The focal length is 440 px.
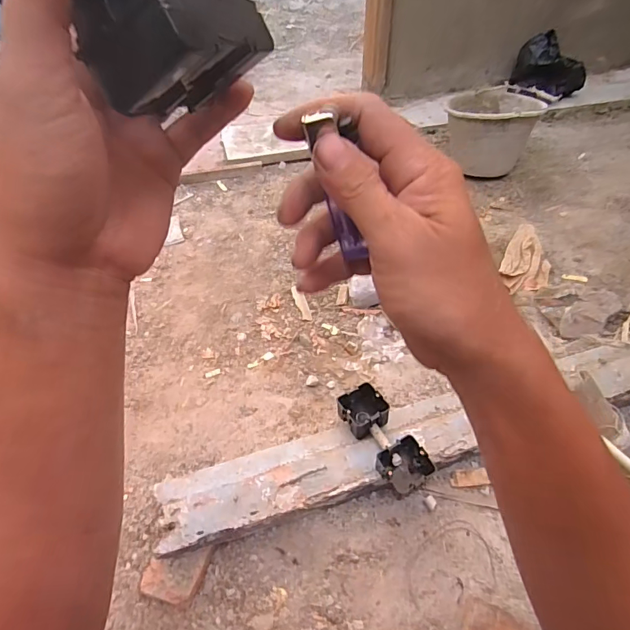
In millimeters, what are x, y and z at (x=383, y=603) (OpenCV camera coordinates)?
(96, 404, 611)

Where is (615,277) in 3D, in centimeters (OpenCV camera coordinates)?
(74.2, -9.3, 107.5)

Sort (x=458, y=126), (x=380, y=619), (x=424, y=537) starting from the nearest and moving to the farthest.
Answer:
(x=380, y=619) < (x=424, y=537) < (x=458, y=126)

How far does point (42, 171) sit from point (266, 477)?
1.992 ft

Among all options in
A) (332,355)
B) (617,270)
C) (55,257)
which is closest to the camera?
(55,257)

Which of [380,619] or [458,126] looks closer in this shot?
[380,619]

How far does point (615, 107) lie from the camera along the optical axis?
1.765 m

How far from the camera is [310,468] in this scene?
2.255 feet

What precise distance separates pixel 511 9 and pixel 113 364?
2.035 meters

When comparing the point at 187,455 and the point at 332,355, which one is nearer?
the point at 187,455

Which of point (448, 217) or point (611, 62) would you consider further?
point (611, 62)

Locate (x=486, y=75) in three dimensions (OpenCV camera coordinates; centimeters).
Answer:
(71.8, -100.5, 182.5)

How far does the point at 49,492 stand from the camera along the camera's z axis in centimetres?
21.1

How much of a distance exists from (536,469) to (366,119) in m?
0.179

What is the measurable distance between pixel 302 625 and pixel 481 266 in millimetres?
631

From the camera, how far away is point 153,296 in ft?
3.652

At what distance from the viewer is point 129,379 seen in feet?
3.060

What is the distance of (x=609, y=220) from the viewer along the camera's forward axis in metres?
1.164

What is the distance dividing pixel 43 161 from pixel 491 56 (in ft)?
6.744

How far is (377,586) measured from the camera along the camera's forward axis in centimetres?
62.5

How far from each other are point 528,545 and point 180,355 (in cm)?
85.1

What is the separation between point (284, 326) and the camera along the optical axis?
39.72 inches

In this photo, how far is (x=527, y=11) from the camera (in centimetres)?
167.1
